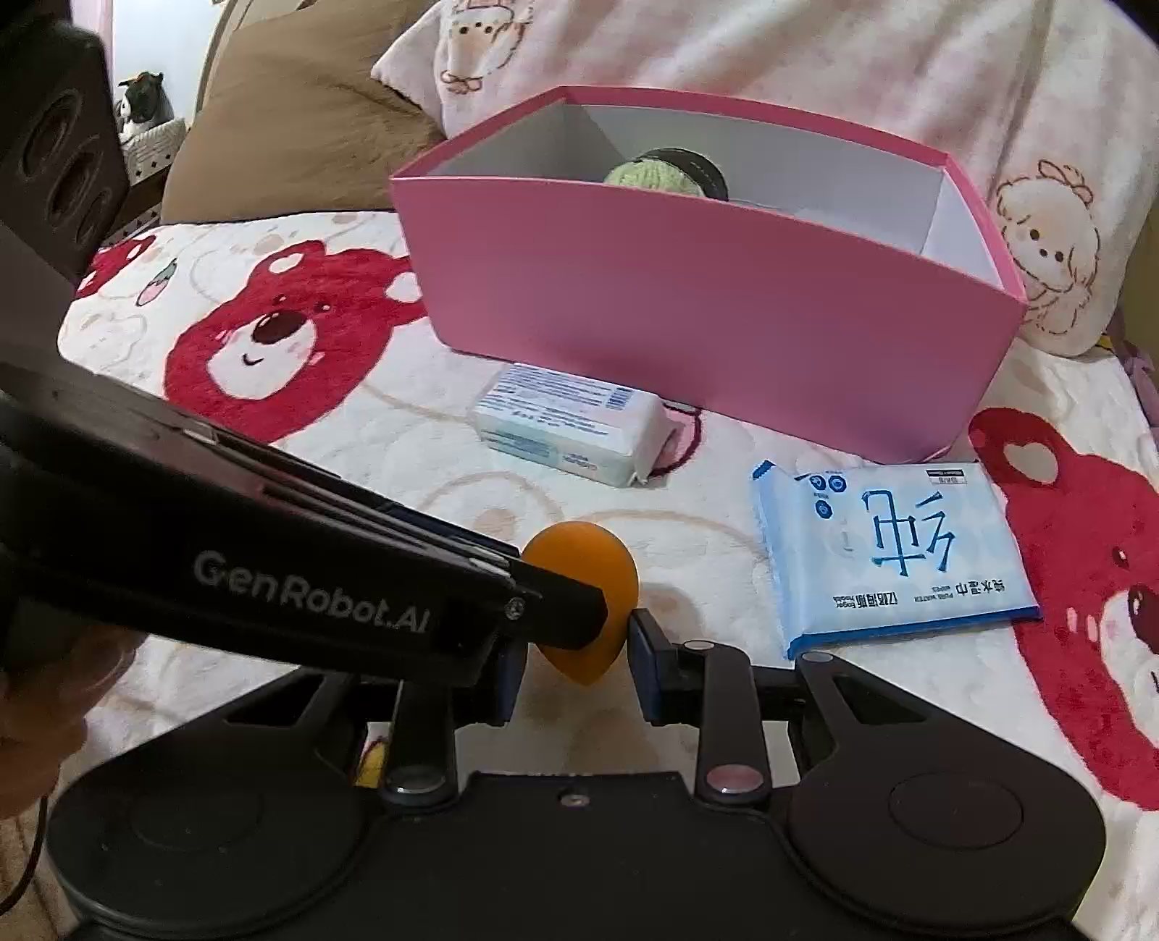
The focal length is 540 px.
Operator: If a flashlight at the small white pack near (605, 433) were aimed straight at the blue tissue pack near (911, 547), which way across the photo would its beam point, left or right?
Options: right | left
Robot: right
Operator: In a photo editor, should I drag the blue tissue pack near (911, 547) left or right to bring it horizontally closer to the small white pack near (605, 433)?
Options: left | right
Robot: left
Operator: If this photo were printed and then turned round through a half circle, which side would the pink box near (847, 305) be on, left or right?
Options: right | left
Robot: left
